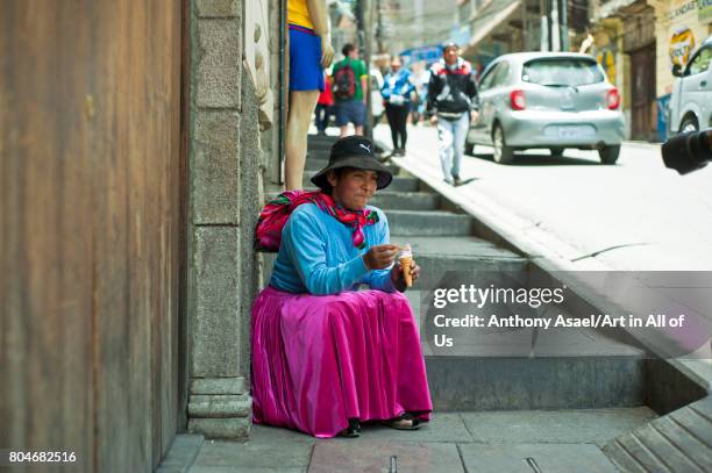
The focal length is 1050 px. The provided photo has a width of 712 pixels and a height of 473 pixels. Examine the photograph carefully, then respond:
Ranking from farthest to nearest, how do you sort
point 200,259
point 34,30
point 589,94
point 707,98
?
point 589,94
point 707,98
point 200,259
point 34,30

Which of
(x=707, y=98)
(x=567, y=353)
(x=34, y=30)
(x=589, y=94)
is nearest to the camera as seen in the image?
(x=34, y=30)

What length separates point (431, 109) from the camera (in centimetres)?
1191

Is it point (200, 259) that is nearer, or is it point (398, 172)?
point (200, 259)

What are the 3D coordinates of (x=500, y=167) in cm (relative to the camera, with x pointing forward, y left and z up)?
(1373, -190, 90)

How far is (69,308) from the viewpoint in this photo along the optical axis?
2473mm

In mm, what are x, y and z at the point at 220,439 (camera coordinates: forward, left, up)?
(4316, 558, -838)

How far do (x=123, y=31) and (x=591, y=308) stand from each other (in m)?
3.60

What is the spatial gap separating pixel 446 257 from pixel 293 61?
5.49 ft

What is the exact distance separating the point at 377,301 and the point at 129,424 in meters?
1.65

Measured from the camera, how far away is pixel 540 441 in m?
4.46

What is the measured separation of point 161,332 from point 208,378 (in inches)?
30.3

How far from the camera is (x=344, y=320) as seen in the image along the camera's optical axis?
4.44 metres

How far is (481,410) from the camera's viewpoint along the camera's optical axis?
506 cm

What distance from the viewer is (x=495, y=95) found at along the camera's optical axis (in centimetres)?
1513

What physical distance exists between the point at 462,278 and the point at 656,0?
16.1 meters

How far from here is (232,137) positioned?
4.32 metres

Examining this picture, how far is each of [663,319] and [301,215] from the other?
2.14 m

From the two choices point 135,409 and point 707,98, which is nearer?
point 135,409

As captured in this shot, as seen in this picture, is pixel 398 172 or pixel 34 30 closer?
pixel 34 30

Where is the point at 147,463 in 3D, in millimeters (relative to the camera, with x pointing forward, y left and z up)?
(3451, 687, -747)

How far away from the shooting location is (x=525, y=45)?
117ft

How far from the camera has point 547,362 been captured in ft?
16.6
